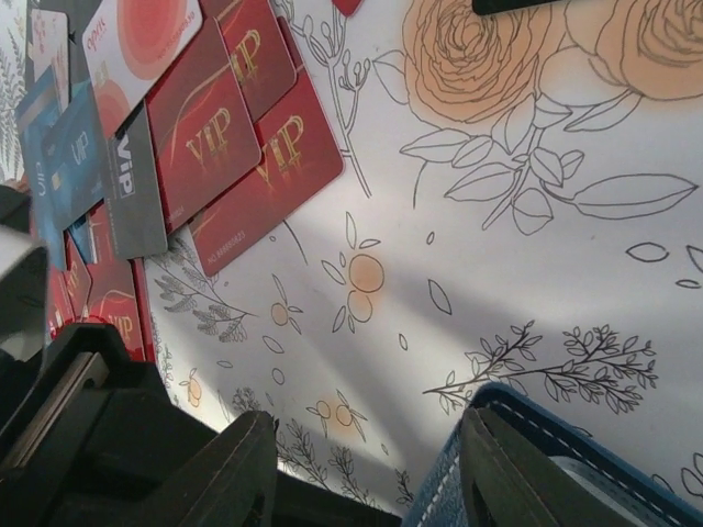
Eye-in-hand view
How far are the fingers' ends from the large red card near [111, 299] (centimeters)? Tell me briefly.
approx 20.6 cm
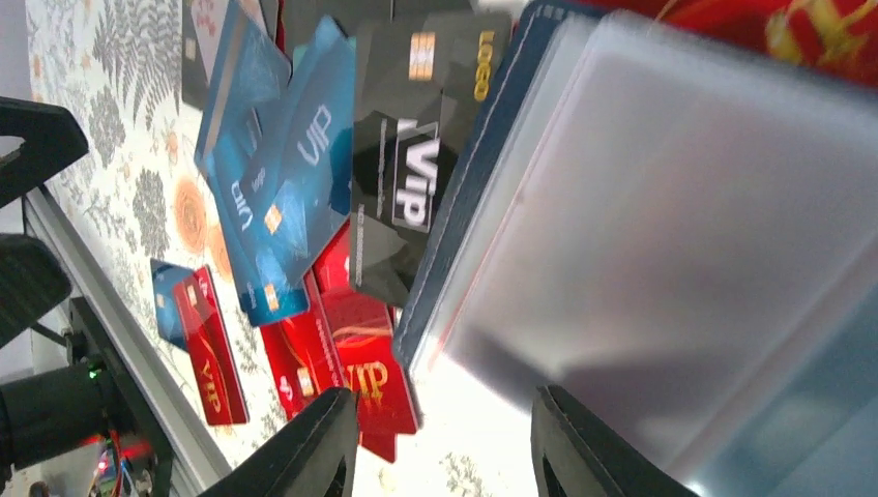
How far are the fingers' ends from the black card near [428, 56] (centimeters)? Tell me briefly.
approx 9.1 cm
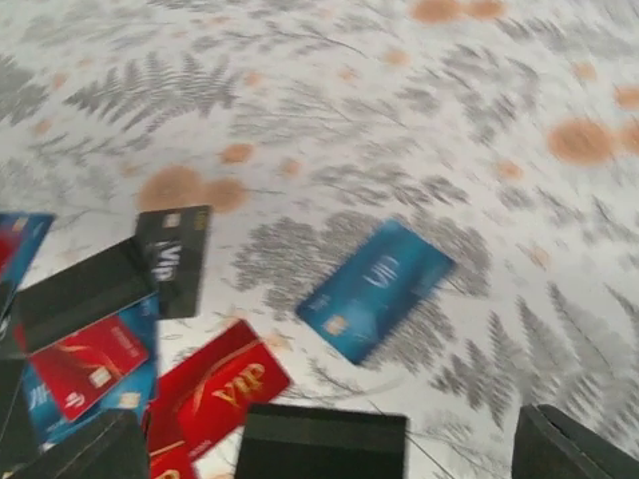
How far are the fingers' ends from the blue VIP card near [395, 269] (centimeters)? Tell me briefly.
approx 24.6 cm
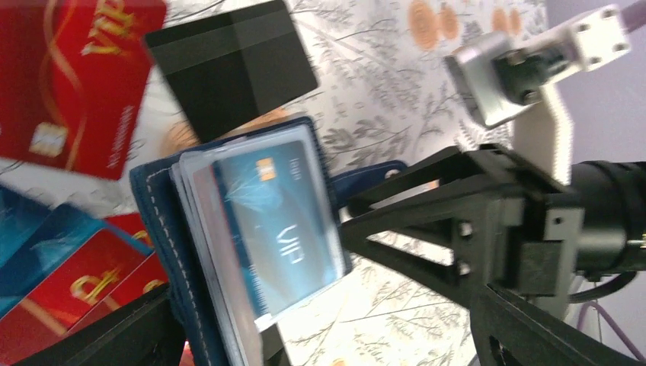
How far are the fingers' ends from the card holder near [153, 188] (centimeters)? Tell me briefly.
approx 5.7 cm
